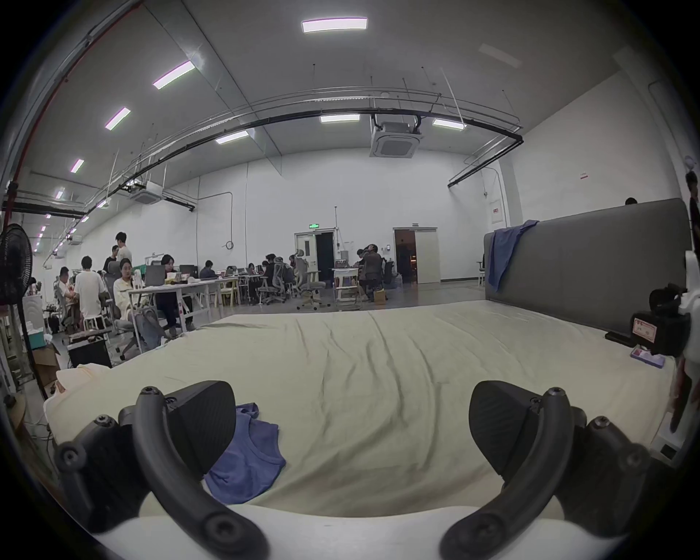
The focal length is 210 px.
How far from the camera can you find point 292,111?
424.5 centimetres

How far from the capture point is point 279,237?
7.120 m

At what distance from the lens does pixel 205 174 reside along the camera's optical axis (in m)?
6.844

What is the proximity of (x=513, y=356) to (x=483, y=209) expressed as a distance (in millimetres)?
8683

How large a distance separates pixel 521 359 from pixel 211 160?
937.6 cm

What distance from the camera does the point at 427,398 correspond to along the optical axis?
16.00 inches

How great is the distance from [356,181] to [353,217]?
1.392 metres

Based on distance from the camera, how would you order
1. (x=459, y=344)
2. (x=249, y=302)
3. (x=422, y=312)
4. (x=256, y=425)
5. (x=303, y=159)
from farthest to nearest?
(x=303, y=159)
(x=249, y=302)
(x=422, y=312)
(x=459, y=344)
(x=256, y=425)

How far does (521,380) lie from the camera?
1.225 feet

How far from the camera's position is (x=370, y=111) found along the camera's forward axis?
9.995 feet

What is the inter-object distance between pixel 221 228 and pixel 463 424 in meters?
8.897

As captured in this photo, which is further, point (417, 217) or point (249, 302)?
point (417, 217)

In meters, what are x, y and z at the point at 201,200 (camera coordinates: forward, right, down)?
(6.915, -6.329, -3.417)

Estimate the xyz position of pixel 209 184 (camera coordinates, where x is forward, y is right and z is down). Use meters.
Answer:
(6.858, -5.948, -4.081)

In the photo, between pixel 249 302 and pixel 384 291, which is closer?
pixel 384 291

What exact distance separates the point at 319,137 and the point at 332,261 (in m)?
4.436

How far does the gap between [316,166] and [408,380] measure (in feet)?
26.159

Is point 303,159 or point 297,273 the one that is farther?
point 303,159

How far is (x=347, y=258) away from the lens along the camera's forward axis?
7067 mm

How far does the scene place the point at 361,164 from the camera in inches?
272.12

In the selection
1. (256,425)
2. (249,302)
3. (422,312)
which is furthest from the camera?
(249,302)

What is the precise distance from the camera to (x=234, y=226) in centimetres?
704.2

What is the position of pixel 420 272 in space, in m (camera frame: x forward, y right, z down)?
(7.295, 2.548, -0.288)
